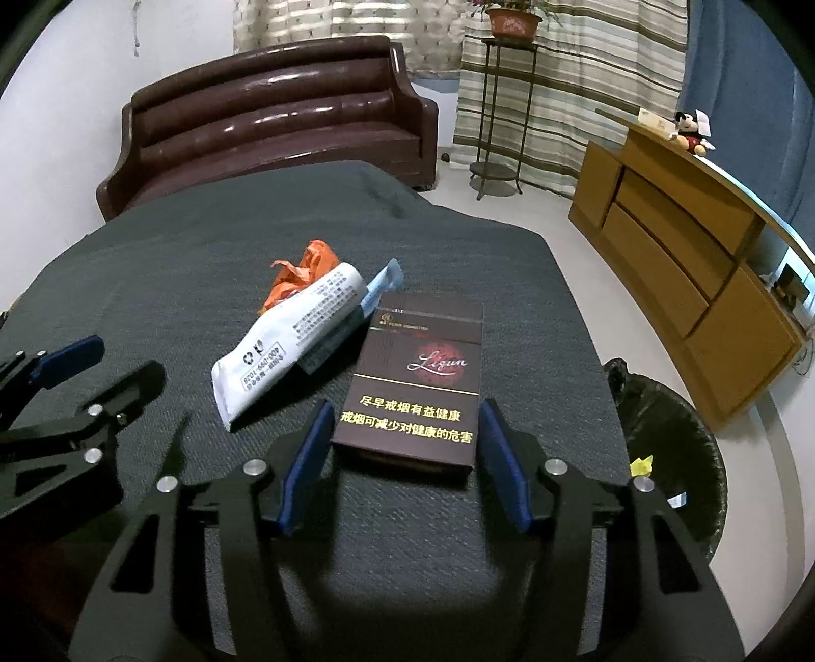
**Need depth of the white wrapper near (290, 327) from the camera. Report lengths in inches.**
5.3in.

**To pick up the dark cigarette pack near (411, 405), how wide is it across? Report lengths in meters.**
0.051m.

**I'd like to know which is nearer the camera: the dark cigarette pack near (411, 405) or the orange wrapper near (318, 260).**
The dark cigarette pack.

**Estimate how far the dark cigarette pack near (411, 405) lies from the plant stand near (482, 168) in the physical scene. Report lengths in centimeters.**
168.7cm.

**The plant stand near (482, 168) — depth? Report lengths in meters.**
1.502m.

